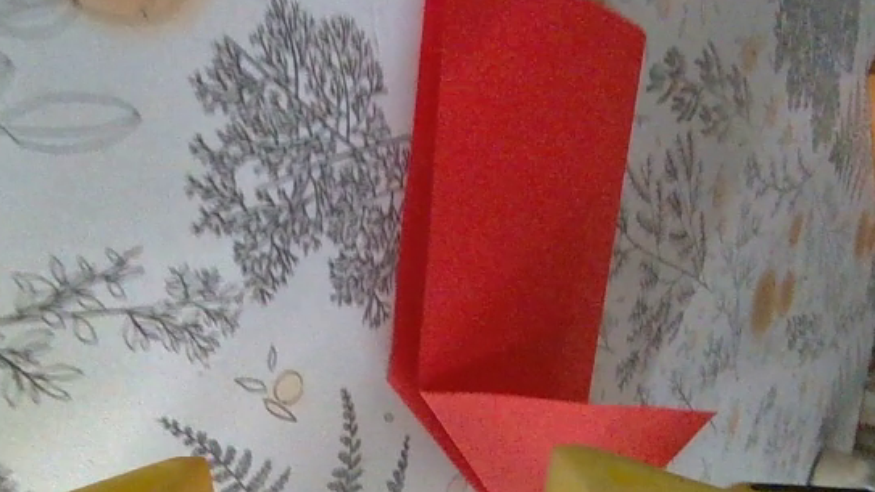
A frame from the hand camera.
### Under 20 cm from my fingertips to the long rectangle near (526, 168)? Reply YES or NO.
YES

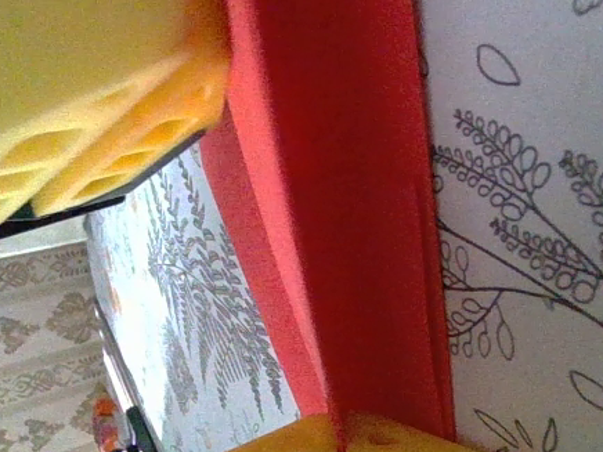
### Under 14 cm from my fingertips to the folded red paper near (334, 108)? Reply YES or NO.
YES

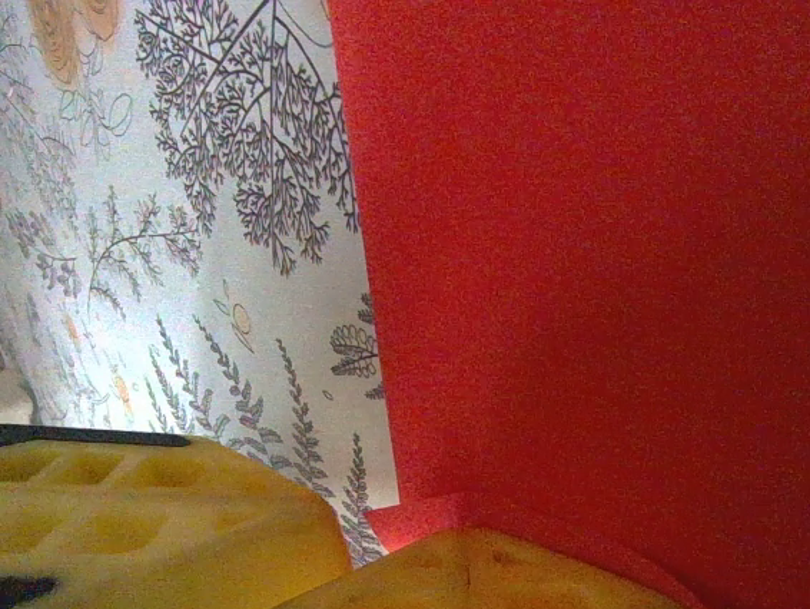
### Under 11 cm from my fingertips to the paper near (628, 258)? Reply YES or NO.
YES

